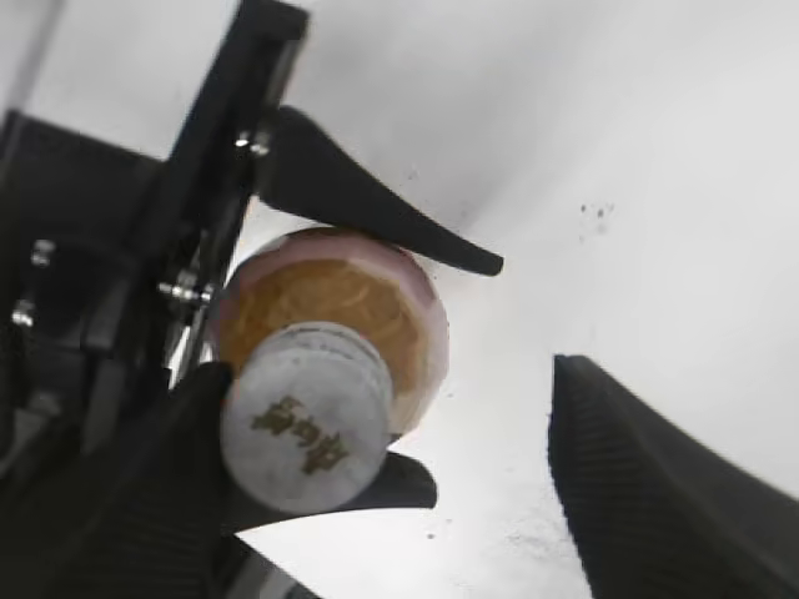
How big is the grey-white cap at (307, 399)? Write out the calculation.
Actual size ≈ 3.1 cm
Edge pixels: (298, 514), (314, 322)
Apparent size = √((314 - 298)² + (514 - 322)²) = 193 px
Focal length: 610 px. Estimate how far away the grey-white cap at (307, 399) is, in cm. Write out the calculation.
Depth = focal length · actual size / apparent size = 610 · 3.1 / 193 = 9.8 cm
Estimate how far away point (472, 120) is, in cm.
30.7
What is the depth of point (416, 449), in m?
0.328
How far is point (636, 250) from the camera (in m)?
0.317
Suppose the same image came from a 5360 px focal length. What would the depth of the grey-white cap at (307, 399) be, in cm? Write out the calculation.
Depth = focal length · actual size / apparent size = 5360 · 3.1 / 193 = 86.1 cm
